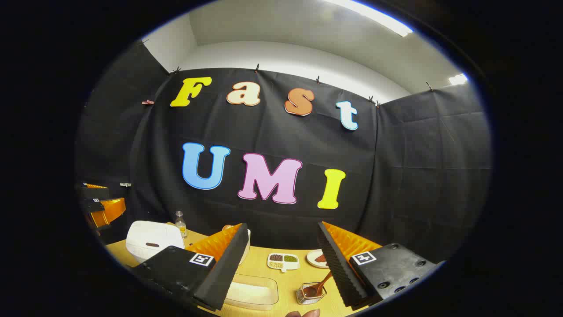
(1) Is the point at (166, 186) more distant from the camera than 45 inches?
Solution: No
(2) What depth would a depth sensor at the camera report for the point at (367, 75) (inches)? No need to be exact.
Solution: 46 inches
(3) What distance is the point at (340, 83) from the camera at (inches)? No need to be exact.
Solution: 42 inches
(4) Let me know the depth of the point at (344, 112). Use inches. No need to be exact.
Solution: 38 inches
(5) Between the point at (182, 203) and the point at (372, 213), which is nearer the lens?
Solution: The point at (182, 203)
(6) what depth is the point at (255, 109) at
Use inches. No need to be exact.
Solution: 35 inches
